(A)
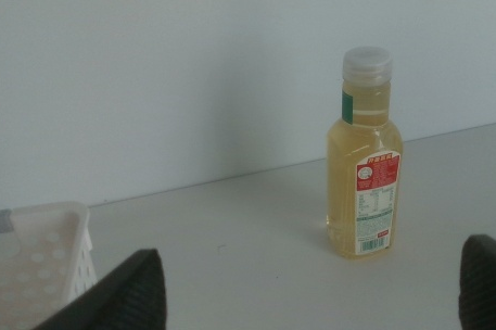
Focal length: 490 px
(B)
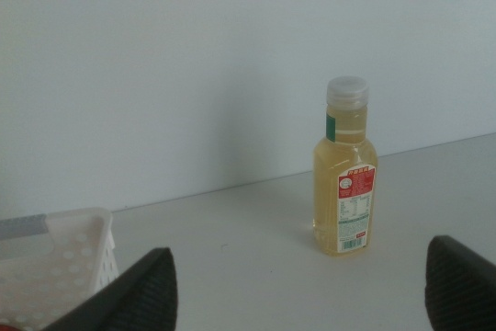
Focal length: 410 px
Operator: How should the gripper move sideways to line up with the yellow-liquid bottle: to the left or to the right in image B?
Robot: Right
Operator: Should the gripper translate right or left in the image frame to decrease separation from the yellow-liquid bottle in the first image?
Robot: Right
